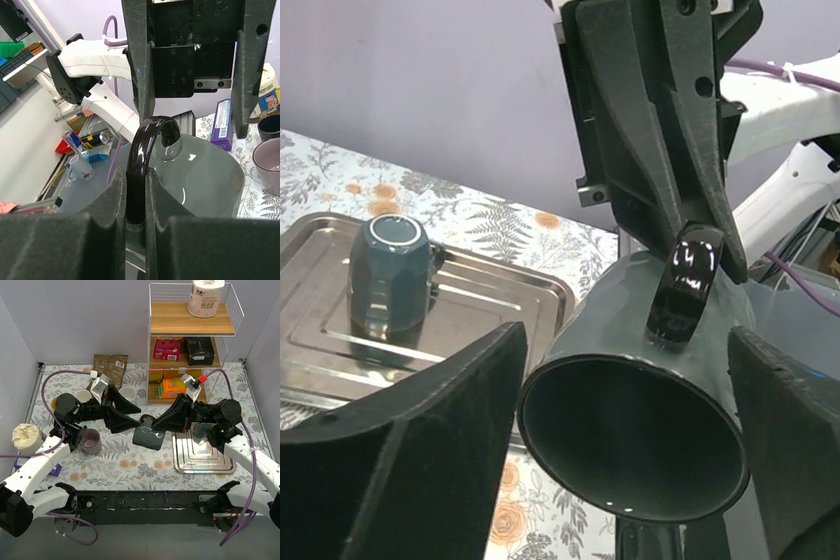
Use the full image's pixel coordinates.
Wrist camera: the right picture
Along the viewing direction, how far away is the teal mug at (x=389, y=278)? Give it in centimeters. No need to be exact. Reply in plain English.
The teal mug at (x=389, y=278) sits 46 centimeters from the camera.
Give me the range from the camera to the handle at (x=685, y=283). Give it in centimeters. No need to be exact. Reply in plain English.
The range from the camera to the handle at (x=685, y=283) is 14 centimeters.
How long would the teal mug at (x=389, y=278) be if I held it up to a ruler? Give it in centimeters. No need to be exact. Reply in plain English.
The estimate for the length of the teal mug at (x=389, y=278) is 14 centimeters.
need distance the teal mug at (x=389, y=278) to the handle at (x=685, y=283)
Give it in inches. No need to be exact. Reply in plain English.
The Euclidean distance from the teal mug at (x=389, y=278) to the handle at (x=685, y=283) measures 16 inches.
